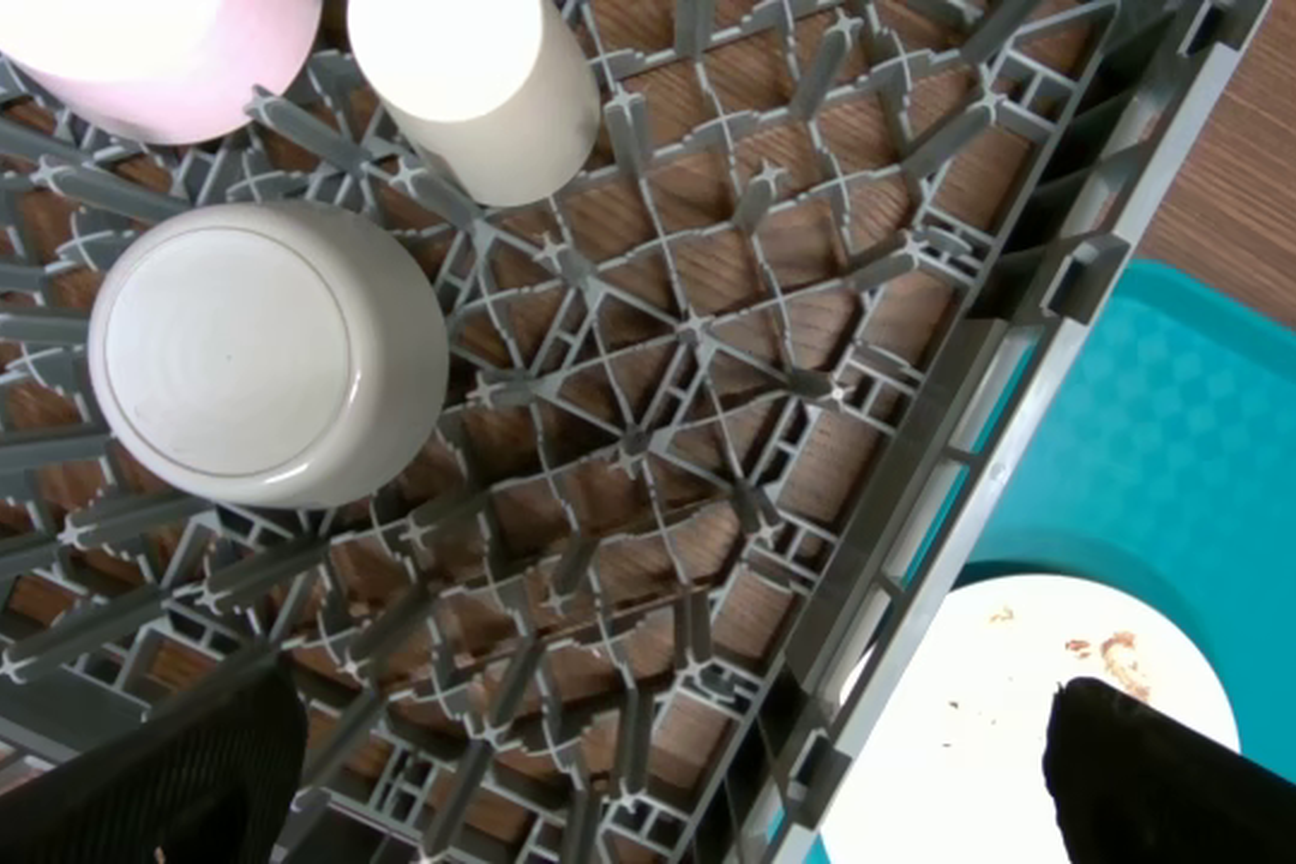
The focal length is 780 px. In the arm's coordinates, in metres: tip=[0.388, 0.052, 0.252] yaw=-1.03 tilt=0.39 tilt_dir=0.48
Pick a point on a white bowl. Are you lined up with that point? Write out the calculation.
White bowl: pixel (270, 334)
Spot straight below the gripper: (662, 471)
Gap right in the image ≈ -0.127 m
Gap up in the image ≈ 0.053 m
Image right, in the arm's axes = (cos(yaw), sin(yaw)) = (cos(-1.03), sin(-1.03)) = (0.515, -0.857)
Image up, in the arm's axes = (-sin(yaw), cos(yaw)) = (0.857, 0.515)
Move = gap right × image right + gap up × image up = -0.127 × (0.515, -0.857) + 0.053 × (0.857, 0.515) = (-0.020, 0.136) m
Goal = tip + move = (0.388, 0.052) + (-0.020, 0.136) = (0.368, 0.188) m
Distance to move = √((-0.020)² + 0.136²) = 0.137 m
Lined up (within 0.02 m)? 0.137 ≥ 0.02, so no
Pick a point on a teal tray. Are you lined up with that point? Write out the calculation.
Teal tray: pixel (1191, 495)
Spot straight below the gripper: (662, 471)
Gap right in the image ≈ 0.241 m
Gap up in the image ≈ -0.011 m
Image right, in the arm's axes = (cos(yaw), sin(yaw)) = (cos(-1.03), sin(-1.03)) = (0.515, -0.857)
Image up, in the arm's axes = (-sin(yaw), cos(yaw)) = (0.857, 0.515)
Move = gap right × image right + gap up × image up = 0.241 × (0.515, -0.857) + (-0.011) × (0.857, 0.515) = (0.115, -0.212) m
Goal = tip + move = (0.388, 0.052) + (0.115, -0.212) = (0.503, -0.160) m
Distance to move = √(0.115² + (-0.212)²) = 0.241 m
Lined up (within 0.02 m)? 0.241 ≥ 0.02, so no
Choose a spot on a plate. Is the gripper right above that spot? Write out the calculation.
Plate: pixel (942, 795)
Spot straight below the gripper: (662, 471)
Gap right in the image ≈ 0.129 m
Gap up in the image ≈ -0.149 m
Image right, in the arm's axes = (cos(yaw), sin(yaw)) = (cos(-1.03), sin(-1.03)) = (0.515, -0.857)
Image up, in the arm's axes = (-sin(yaw), cos(yaw)) = (0.857, 0.515)
Move = gap right × image right + gap up × image up = 0.129 × (0.515, -0.857) + (-0.149) × (0.857, 0.515) = (-0.061, -0.187) m
Goal = tip + move = (0.388, 0.052) + (-0.061, -0.187) = (0.327, -0.135) m
Distance to move = √((-0.061)² + (-0.187)²) = 0.197 m
Lined up (within 0.02 m)? 0.197 ≥ 0.02, so no
